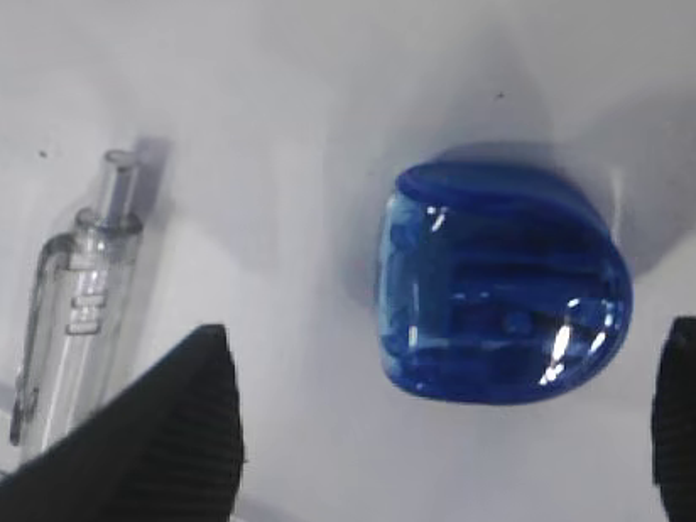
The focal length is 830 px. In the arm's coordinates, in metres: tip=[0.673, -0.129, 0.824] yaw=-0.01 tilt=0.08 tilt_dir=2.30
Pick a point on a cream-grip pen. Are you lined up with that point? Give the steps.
Cream-grip pen: at (87, 262)
Going straight down, the gripper lands at: (443, 309)
Offset right in the image: about -0.060 m
Offset up in the image: about 0.002 m
Image right, in the arm's axes = (cos(yaw), sin(yaw)) = (cos(-0.01), sin(-0.01)) = (1.000, -0.010)
Image up, in the arm's axes = (-sin(yaw), cos(yaw)) = (0.010, 1.000)
Move = offset right * image right + offset up * image up = -0.060 * (1.000, -0.010) + 0.002 * (0.010, 1.000) = (-0.060, 0.003) m
Target = tip + move = (0.673, -0.129) + (-0.060, 0.003) = (0.613, -0.126) m
Distance to move = sqrt((-0.060)^2 + 0.003^2) = 0.060 m
Lined up (within 0.02 m)? 0.060 >= 0.02, so no
